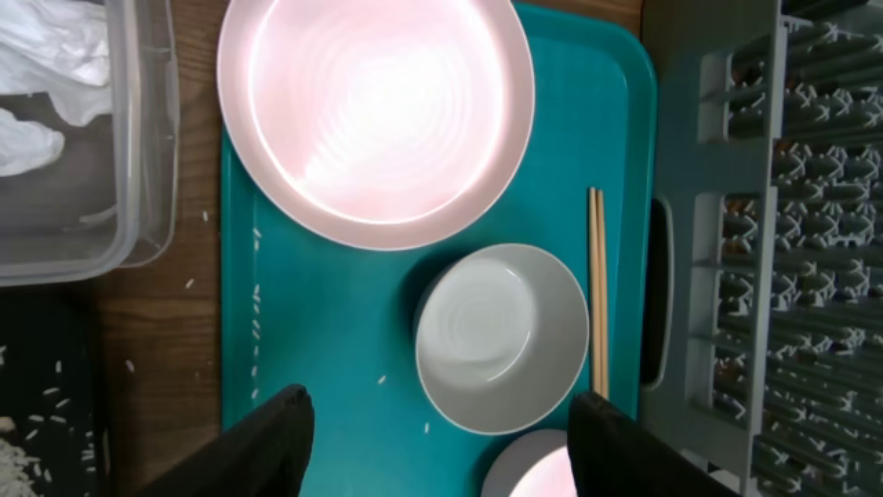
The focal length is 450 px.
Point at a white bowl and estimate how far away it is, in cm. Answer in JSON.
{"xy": [500, 338], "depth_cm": 32.3}
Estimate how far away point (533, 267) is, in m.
0.302
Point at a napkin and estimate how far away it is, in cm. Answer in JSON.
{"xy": [48, 69], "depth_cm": 20.4}
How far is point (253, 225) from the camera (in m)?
0.265
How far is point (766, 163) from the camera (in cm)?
27.4
